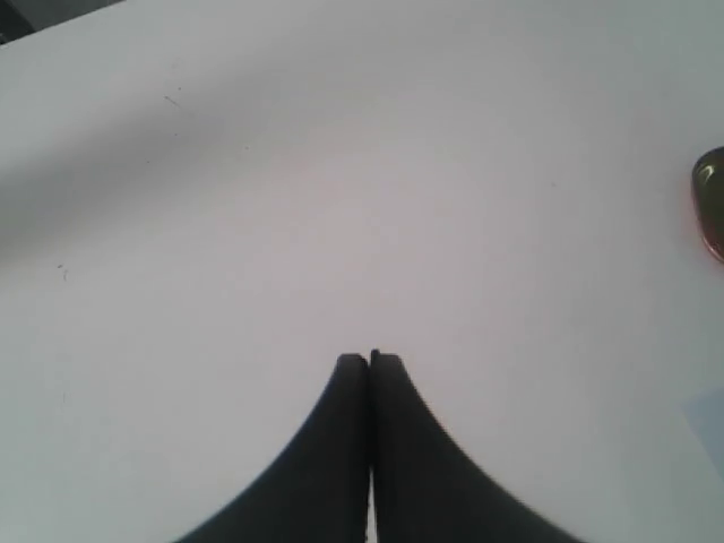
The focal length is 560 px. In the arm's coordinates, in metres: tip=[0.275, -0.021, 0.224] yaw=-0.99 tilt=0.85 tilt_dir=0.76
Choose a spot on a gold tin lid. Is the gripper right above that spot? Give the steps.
Gold tin lid: at (714, 203)
Where the gripper would land: (439, 480)
Error right in the picture ≈ 0.176 m
Error up in the picture ≈ 0.153 m
Picture right, in the arm's axes = (cos(yaw), sin(yaw)) = (cos(-0.99), sin(-0.99)) = (0.549, -0.836)
Picture up, in the arm's axes = (-sin(yaw), cos(yaw)) = (0.836, 0.549)
Move = error right × picture right + error up × picture up = 0.176 × (0.549, -0.836) + 0.153 × (0.836, 0.549) = (0.225, -0.063) m
New position = tip + move = (0.275, -0.021) + (0.225, -0.063) = (0.500, -0.084) m
Length of the move = √(0.225² + (-0.063)²) = 0.234 m
Lined up (within 0.02 m)? 0.234 ≥ 0.02, so no
